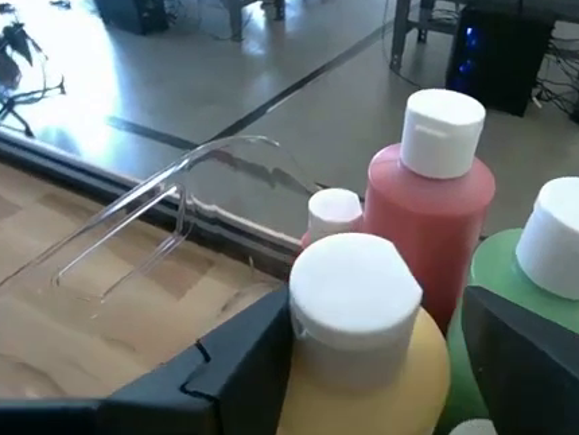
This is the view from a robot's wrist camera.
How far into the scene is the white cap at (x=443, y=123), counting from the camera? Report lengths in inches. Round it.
6 in
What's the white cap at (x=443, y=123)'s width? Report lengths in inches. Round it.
1 in
